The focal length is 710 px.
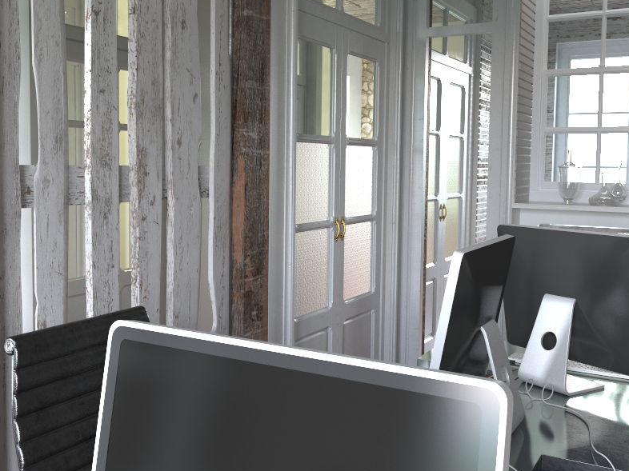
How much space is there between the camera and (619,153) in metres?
3.89

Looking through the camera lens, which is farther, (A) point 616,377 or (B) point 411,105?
(B) point 411,105

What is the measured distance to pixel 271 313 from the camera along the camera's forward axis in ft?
9.76

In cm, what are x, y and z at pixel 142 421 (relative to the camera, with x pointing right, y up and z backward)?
(-20, -22, -83)

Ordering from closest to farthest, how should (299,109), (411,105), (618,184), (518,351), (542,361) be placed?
(542,361) < (518,351) < (299,109) < (618,184) < (411,105)

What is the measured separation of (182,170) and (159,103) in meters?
0.25

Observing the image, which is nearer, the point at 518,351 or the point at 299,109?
the point at 518,351

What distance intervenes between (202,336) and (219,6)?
2061mm

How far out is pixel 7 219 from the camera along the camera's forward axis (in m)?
1.87

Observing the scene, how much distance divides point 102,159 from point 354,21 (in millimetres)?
1848

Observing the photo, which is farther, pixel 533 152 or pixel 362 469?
pixel 533 152

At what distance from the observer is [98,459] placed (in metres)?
0.86

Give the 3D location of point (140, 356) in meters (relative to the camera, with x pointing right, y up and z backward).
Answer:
(-0.21, -0.14, -0.84)

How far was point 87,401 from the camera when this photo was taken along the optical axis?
1.69 meters

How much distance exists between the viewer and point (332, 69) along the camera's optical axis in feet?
11.3

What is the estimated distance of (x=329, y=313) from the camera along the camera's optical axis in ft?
11.6

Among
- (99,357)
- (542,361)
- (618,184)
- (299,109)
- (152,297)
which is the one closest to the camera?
(99,357)

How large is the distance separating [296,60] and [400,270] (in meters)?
1.65

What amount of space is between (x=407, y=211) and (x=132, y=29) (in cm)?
225

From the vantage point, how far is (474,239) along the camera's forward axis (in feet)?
18.0

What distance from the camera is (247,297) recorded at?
281cm

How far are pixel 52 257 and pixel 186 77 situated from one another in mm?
823

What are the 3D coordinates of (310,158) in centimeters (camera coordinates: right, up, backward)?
(-2, 36, -330)
